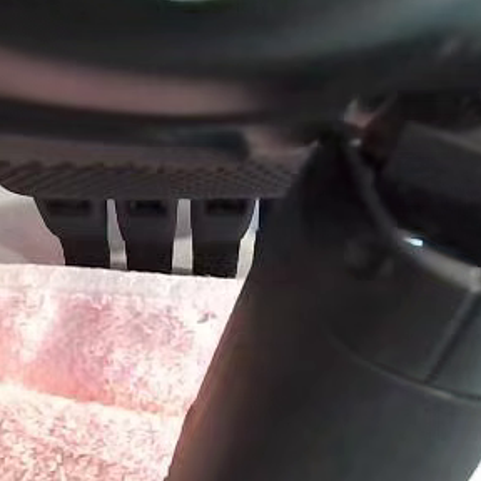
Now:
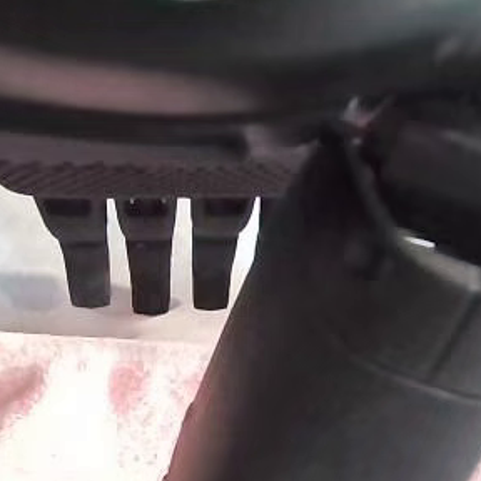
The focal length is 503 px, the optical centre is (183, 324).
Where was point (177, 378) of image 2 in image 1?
hidden
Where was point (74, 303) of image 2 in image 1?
moved
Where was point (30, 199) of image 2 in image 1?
on the gripper
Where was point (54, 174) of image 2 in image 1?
on the gripper
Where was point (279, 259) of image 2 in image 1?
on the gripper
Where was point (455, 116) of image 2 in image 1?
on the gripper
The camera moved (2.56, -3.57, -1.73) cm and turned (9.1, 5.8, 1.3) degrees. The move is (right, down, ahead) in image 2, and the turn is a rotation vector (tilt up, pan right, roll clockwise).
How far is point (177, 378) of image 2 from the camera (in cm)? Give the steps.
Match in image 1: hidden, so can't triangulate
Estimated depth ≈ 17.7 cm
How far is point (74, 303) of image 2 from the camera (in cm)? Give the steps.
Match in image 1: it moved, so can't triangulate
Estimated depth ≈ 5.7 cm
